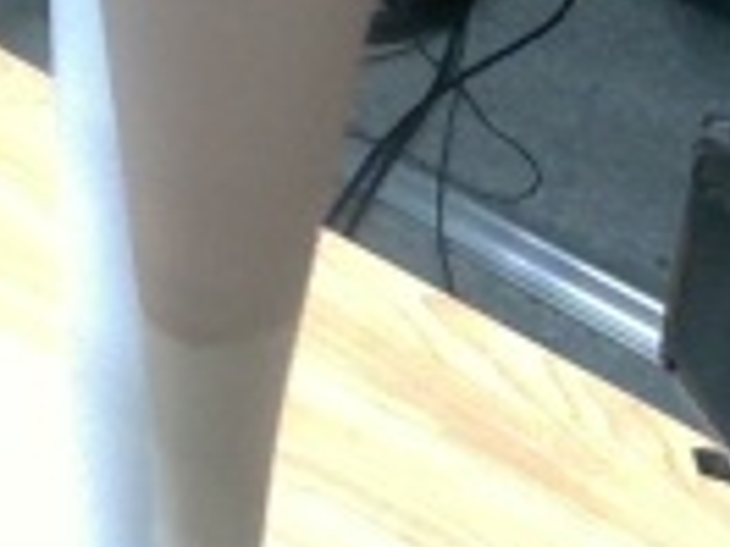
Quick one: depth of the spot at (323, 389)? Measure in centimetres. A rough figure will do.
The spot at (323, 389) sits about 49 centimetres away.
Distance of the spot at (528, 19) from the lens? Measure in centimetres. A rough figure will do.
The camera is 178 centimetres from the spot at (528, 19).
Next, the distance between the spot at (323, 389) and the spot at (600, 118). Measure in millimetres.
~1206 millimetres
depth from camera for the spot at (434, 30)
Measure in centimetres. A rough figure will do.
About 174 centimetres.
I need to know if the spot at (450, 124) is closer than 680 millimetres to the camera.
No
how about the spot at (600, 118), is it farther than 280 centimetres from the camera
No
